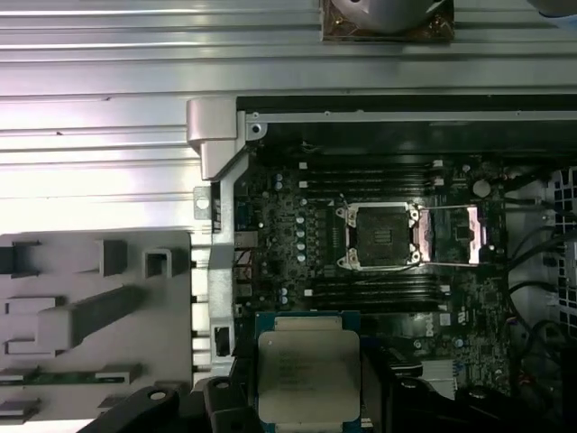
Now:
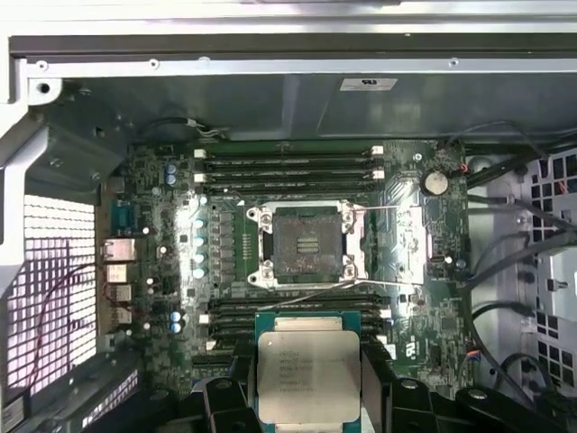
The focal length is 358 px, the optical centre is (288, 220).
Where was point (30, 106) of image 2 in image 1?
[246, 141]
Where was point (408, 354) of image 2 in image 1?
[460, 321]
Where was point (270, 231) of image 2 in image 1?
[354, 225]
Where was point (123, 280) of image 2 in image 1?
[247, 263]
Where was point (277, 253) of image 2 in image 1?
[359, 242]
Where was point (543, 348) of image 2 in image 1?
[564, 317]
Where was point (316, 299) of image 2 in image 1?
[389, 278]
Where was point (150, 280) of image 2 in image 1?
[264, 263]
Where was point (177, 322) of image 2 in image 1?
[284, 295]
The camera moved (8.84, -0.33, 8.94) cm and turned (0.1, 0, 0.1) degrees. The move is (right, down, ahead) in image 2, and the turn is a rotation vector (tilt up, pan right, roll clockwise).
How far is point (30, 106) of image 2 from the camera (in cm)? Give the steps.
In image 1: (246, 141)
Lens distortion: small
Without the rotation = (246, 141) rotated by (-0.1, 0, -0.1) degrees = (246, 142)
Disparity in x = 246 - 30 = 216 px
Pixels from centre = 246 - 288 = -42 px
Depth = (focal length * move right - pixels from centre * move ahead) / disparity = (358 * 8.84 - (-42) * 8.94) / 216 = (3164.72 - (-375.48)) / 216 = 3540.2 / 216 = 16.4 cm
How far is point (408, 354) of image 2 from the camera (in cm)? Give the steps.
In image 1: (460, 321)
Lens distortion: small
Without the rotation = (460, 321) rotated by (-0.1, 0, -0.1) degrees = (460, 321)
Disparity in x = 460 - 408 = 52 px
Pixels from centre = 460 - 288 = 172 px
Depth = (focal length * move right - pixels from centre * move ahead) / disparity = (358 * 8.84 - 172 * 8.94) / 52 = (3164.72 - 1537.68) / 52 = 1627.04 / 52 = 31.3 cm
